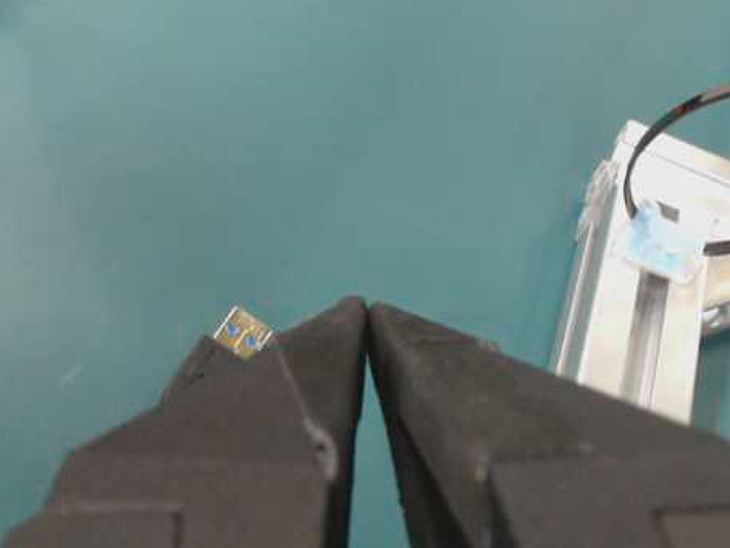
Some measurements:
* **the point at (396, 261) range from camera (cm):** 30
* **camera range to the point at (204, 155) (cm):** 30
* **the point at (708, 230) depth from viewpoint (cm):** 29
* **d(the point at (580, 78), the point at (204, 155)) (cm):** 14
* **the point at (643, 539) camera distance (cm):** 8
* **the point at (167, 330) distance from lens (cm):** 26
